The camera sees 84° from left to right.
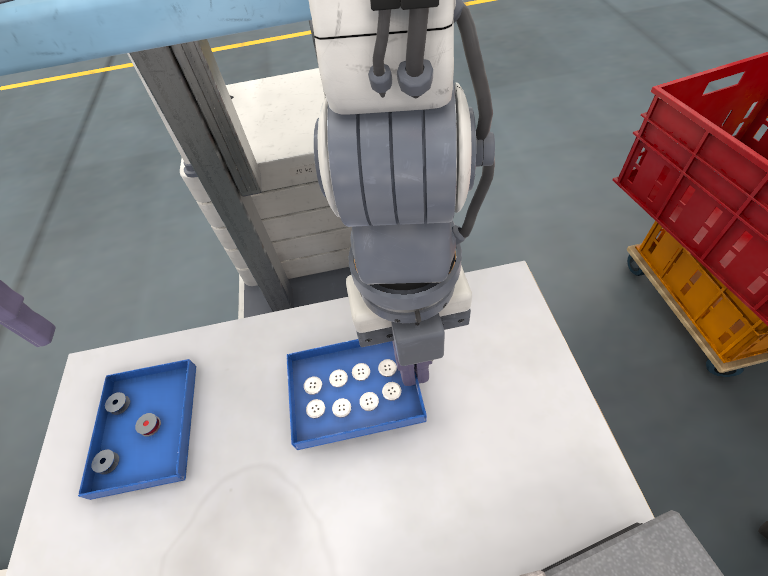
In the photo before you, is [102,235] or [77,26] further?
[102,235]

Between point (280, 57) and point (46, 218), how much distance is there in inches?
58.76

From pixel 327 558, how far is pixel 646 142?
1.052 m

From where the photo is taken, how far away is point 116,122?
223.2 cm

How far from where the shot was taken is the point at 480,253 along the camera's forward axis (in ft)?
4.931

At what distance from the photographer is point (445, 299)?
26.9 cm

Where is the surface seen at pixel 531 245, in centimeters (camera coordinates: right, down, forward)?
(51.8, -14.9, 150.3)

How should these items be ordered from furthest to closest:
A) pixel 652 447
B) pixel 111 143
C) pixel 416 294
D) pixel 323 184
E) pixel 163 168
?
pixel 111 143, pixel 163 168, pixel 652 447, pixel 416 294, pixel 323 184

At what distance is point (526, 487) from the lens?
372 millimetres

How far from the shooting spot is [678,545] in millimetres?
277

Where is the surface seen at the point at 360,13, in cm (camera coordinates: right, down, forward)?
(-0.8, -9.0, 14.1)

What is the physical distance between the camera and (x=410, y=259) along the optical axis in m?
0.234

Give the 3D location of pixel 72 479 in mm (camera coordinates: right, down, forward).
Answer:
(-299, 184, 411)

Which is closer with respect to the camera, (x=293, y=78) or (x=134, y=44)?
(x=134, y=44)

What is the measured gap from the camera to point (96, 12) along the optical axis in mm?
366

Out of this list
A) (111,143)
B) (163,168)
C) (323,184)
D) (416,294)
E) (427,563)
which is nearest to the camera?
(323,184)

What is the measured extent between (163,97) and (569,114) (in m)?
1.792

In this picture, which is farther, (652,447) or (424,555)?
(652,447)

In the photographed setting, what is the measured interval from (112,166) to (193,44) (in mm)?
1732

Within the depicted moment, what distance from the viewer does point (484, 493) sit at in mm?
372

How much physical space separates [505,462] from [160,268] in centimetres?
155.3

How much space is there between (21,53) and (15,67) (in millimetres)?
17

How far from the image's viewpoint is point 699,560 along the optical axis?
27.1cm
